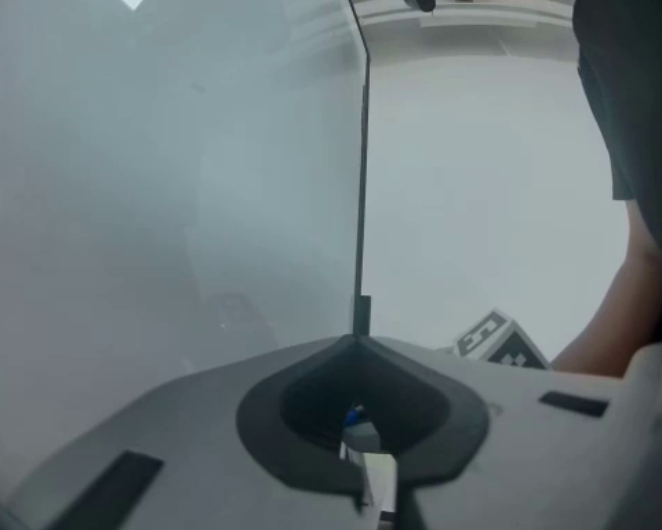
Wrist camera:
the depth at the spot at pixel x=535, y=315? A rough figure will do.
About 60 cm.
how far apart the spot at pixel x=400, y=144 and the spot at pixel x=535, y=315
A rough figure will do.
I'd say 101 cm.
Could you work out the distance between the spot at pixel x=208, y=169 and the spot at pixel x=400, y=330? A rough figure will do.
Just about 85 cm.
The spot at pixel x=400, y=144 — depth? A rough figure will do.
Approximately 92 cm.
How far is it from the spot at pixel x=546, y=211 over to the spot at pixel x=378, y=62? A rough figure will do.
Straight line: 149 cm.
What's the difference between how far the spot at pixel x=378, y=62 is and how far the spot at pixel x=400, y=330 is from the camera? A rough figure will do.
26 cm.
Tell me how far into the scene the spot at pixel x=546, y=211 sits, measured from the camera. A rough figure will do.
61 cm from the camera.
